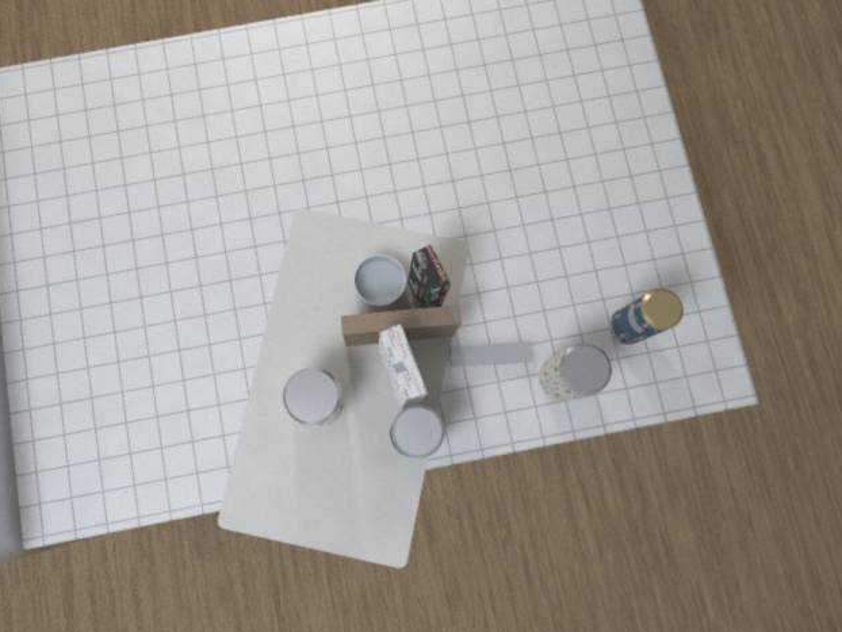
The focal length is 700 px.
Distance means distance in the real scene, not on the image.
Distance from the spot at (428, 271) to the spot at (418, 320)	0.075 m
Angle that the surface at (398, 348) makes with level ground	0 degrees
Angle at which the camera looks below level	79 degrees
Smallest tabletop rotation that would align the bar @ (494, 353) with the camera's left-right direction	5 degrees
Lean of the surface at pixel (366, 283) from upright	90 degrees
